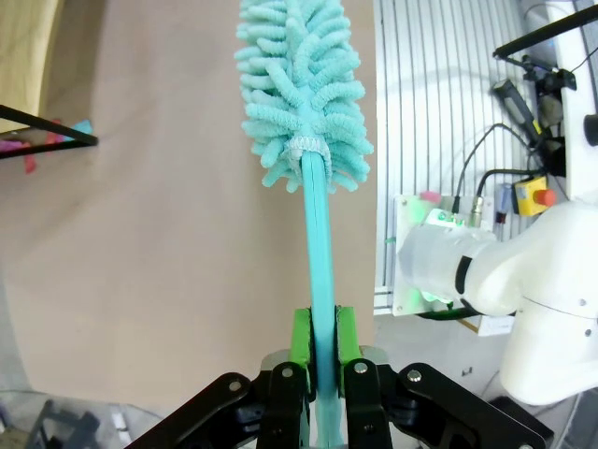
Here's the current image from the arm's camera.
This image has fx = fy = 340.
* **far object the spot at pixel (x=526, y=261) vs the spot at pixel (x=548, y=411):** spot at pixel (x=548, y=411)
* **the spot at pixel (x=513, y=255) range from camera (centimetres):** 38.1
* **Euclidean the spot at pixel (x=458, y=200)–the spot at pixel (x=64, y=29) (centimetres):** 75.1
* **the spot at pixel (x=200, y=222)-to-spot at pixel (x=458, y=200) depth gap (centimetres):** 16.7
* **estimated 3D distance, the spot at pixel (x=526, y=261) to the spot at pixel (x=548, y=411) (centimetres):** 252.0
* **the spot at pixel (x=64, y=29) depth from viewpoint (centimetres):** 35.6
* **the spot at pixel (x=513, y=255) ↔ the spot at pixel (x=200, y=222) distance (centimetres):** 41.5
